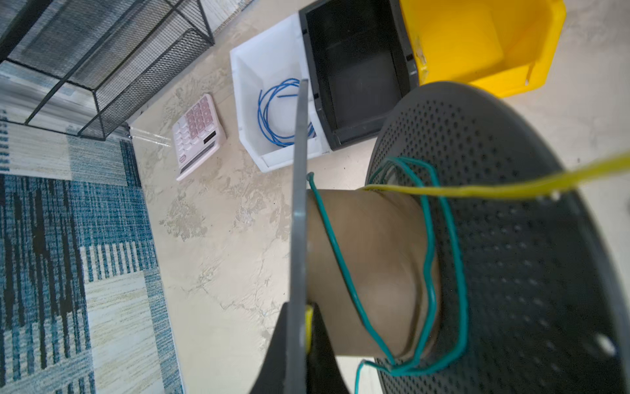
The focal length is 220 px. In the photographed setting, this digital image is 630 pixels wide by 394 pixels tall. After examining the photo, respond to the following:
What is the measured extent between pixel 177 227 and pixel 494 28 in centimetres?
61.3

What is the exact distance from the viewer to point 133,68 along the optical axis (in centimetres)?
47.7

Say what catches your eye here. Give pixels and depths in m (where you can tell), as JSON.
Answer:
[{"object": "white bin", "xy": [272, 44], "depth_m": 0.337}, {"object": "grey perforated spool", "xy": [494, 239]}, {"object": "yellow bin", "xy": [477, 44], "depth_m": 0.287}, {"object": "black bin", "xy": [405, 51], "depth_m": 0.246}, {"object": "blue cable", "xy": [269, 116]}, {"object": "green wire", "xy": [340, 259]}]

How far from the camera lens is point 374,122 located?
290 millimetres

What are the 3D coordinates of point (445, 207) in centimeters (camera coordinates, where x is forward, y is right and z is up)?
(9.1, 5.9, -0.6)

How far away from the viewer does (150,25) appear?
42.1 cm

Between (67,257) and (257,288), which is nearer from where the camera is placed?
(257,288)

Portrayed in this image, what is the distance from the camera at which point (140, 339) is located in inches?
18.47

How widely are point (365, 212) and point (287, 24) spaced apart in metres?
0.315

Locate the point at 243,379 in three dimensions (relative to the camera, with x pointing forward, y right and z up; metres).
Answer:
(0.387, -0.103, -0.311)

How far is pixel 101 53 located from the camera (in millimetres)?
434

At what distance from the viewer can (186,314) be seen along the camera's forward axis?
44.9 centimetres

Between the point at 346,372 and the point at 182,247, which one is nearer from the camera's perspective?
the point at 346,372

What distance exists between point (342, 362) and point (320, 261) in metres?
0.314

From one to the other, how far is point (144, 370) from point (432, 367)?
1.941 feet

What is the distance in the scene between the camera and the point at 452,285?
0.284ft

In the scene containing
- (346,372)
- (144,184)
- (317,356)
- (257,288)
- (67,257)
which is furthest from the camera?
(144,184)

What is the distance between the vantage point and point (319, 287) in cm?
9.4
